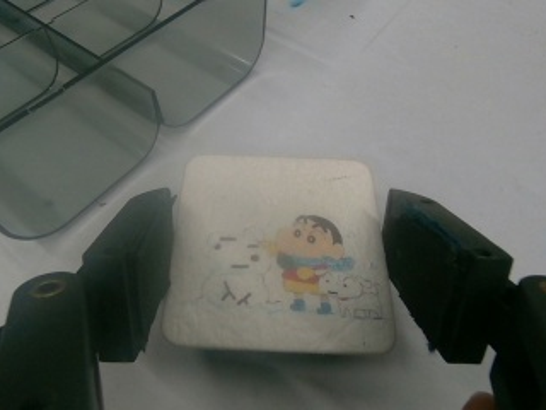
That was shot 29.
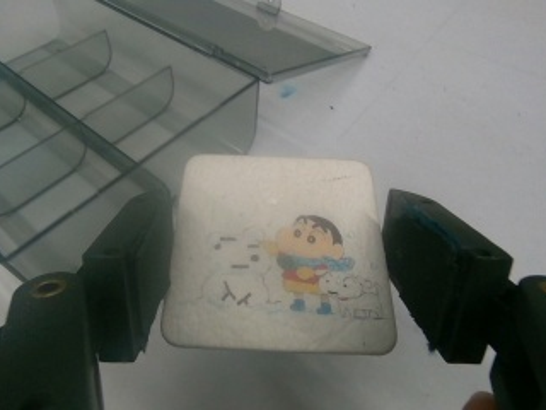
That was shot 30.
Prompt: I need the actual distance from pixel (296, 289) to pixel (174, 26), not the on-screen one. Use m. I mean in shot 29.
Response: About 0.152 metres

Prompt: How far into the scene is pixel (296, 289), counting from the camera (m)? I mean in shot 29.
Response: About 0.084 metres

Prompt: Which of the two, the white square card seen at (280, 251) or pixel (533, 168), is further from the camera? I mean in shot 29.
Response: Pixel (533, 168)

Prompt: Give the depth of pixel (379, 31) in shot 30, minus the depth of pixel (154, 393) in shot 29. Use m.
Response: 0.185 metres

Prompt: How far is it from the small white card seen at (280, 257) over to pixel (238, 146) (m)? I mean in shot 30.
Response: About 0.110 metres

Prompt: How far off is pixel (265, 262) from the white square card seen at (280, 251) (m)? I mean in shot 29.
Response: About 0.004 metres

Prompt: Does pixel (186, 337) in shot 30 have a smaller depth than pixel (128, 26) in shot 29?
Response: Yes

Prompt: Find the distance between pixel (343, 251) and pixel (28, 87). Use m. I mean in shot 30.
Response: About 0.202 metres

